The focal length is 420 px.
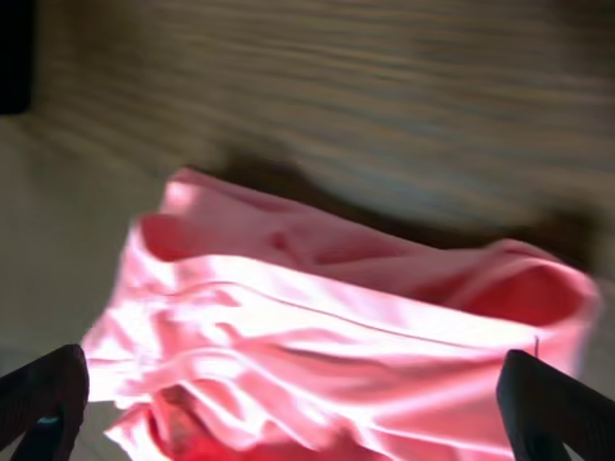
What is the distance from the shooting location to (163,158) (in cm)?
27.0

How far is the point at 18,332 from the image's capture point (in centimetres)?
36.4

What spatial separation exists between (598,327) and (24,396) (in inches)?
8.64

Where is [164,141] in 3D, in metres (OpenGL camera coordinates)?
(-0.093, 0.058, -0.267)

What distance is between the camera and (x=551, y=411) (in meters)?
0.078

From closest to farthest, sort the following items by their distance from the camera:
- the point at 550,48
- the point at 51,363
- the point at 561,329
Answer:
the point at 51,363 → the point at 561,329 → the point at 550,48

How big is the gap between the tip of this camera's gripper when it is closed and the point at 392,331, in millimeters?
92

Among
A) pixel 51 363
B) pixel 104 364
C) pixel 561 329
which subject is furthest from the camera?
pixel 104 364

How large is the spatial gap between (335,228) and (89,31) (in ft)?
0.720

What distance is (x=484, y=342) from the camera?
16.4 cm

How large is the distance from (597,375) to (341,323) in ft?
0.402

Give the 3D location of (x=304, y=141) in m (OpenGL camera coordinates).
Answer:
(-0.002, 0.049, -0.231)

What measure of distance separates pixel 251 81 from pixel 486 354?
18.4 cm

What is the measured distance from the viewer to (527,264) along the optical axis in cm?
17.7

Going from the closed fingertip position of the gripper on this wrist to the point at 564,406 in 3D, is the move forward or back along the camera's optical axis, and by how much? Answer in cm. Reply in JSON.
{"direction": "back", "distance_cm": 2.0}

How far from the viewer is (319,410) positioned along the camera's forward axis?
189mm

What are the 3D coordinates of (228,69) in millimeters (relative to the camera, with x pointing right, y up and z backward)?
(-46, 94, -242)

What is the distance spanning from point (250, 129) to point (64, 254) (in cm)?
19.5

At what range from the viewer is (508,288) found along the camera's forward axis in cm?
18.1

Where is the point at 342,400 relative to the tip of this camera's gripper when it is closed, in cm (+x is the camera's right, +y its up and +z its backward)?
(1.9, -3.9, -8.6)

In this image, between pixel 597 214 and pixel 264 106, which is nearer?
pixel 597 214

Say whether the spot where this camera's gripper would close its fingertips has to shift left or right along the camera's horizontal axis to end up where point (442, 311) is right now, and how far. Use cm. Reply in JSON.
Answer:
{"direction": "right", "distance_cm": 5.8}

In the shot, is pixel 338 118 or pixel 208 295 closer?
pixel 208 295

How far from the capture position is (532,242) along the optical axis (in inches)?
7.75

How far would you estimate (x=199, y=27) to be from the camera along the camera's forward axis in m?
0.244

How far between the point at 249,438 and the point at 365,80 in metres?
0.190

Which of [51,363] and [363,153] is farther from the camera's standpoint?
[363,153]
